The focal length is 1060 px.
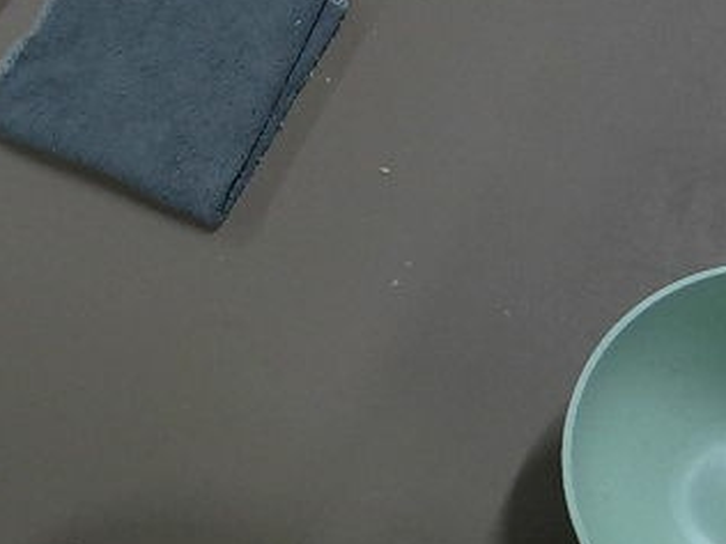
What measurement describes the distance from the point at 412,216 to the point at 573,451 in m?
0.133

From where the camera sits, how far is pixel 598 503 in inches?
13.75

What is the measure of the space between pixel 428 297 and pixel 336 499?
0.286ft

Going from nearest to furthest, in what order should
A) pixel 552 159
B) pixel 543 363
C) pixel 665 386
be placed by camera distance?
pixel 665 386
pixel 543 363
pixel 552 159

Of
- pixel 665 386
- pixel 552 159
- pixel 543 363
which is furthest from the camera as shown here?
pixel 552 159

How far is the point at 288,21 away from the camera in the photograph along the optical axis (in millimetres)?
460

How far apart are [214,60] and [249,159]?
1.90 inches

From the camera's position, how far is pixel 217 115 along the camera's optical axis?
44.9 centimetres

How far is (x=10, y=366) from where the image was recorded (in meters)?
0.432

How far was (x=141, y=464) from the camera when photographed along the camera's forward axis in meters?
0.409

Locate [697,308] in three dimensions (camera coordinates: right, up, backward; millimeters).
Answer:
(112, -12, -357)

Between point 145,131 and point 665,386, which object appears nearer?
point 665,386

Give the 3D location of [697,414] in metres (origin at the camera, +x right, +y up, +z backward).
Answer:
(0.119, -0.051, -0.375)

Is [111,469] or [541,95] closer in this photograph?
[111,469]

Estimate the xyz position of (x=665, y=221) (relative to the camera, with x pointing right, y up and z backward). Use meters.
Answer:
(0.118, 0.020, -0.417)

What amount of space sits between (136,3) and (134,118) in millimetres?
58

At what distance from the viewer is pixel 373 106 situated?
17.85 inches

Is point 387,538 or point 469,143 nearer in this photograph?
point 387,538

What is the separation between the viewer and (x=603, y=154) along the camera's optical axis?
0.431 m

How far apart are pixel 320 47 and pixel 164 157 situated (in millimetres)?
82

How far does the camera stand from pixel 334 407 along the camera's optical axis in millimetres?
407

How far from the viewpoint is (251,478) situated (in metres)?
0.401

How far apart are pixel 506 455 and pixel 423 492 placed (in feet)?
0.111
